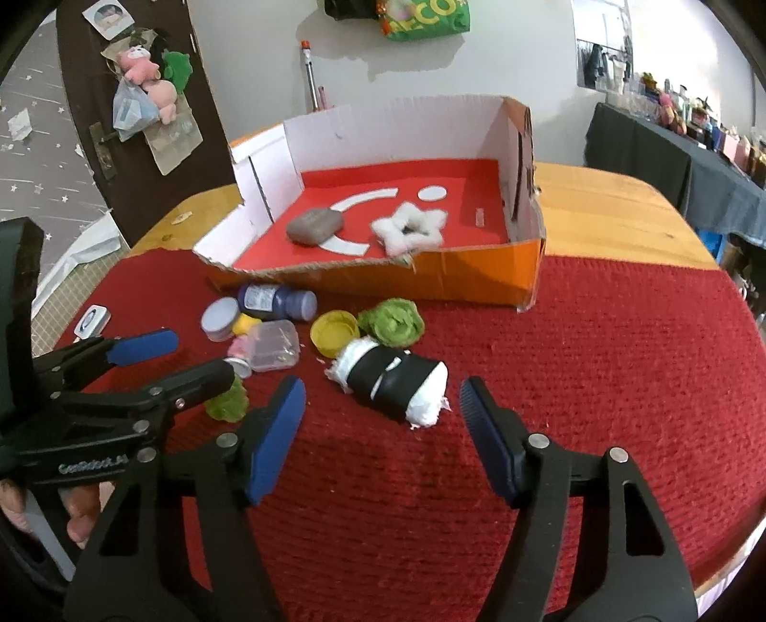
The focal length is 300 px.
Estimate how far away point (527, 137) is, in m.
0.164
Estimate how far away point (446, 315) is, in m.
0.189
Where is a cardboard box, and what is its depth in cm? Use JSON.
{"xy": [365, 158], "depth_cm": 33.5}
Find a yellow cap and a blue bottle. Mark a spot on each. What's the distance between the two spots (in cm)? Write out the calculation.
Yellow cap: at (333, 329), depth: about 18.9 cm
Blue bottle: at (267, 303), depth: about 19.6 cm
Offset across the image: about 5.2 cm
Depth offset = 19.6 - 18.9 = 0.7 cm
Total distance = sqrt(offset across the image^2 + depth offset^2) = sqrt(5.2^2 + 0.7^2) = 5.2 cm
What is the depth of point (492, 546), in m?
0.091
